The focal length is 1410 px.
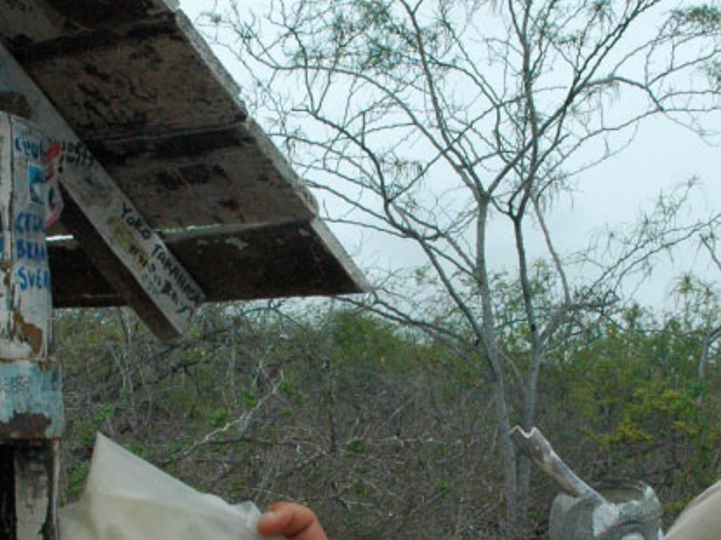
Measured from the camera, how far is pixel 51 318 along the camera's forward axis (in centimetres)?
294

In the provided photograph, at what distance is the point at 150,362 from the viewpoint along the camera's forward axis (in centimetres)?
714

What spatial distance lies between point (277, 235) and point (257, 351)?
15.6 ft

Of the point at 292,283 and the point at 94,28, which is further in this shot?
the point at 292,283

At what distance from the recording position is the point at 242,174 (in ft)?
11.0

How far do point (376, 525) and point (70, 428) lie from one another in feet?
5.46

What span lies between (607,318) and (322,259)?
709 centimetres

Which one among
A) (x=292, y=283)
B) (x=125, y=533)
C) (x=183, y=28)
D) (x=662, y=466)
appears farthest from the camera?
(x=662, y=466)

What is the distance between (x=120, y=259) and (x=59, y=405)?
65cm

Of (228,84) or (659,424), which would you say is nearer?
(228,84)

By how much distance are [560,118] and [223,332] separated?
108 inches

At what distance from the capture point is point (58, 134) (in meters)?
3.31

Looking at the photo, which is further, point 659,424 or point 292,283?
point 659,424

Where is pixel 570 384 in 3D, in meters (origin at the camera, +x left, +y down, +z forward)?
(-1.61, 0.89, 10.93)

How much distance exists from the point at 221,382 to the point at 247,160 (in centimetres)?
454

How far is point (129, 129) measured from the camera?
330 centimetres

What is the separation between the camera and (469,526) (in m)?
7.52

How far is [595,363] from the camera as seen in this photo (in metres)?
11.1

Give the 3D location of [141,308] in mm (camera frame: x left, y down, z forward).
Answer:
(582, 102, 3715)

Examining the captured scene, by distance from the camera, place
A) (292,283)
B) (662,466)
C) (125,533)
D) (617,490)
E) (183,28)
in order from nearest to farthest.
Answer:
(125,533) < (183,28) < (292,283) < (617,490) < (662,466)

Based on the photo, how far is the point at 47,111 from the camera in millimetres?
3273

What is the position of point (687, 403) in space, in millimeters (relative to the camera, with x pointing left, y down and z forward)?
(-2108, 875, 9251)

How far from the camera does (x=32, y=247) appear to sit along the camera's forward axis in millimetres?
2856
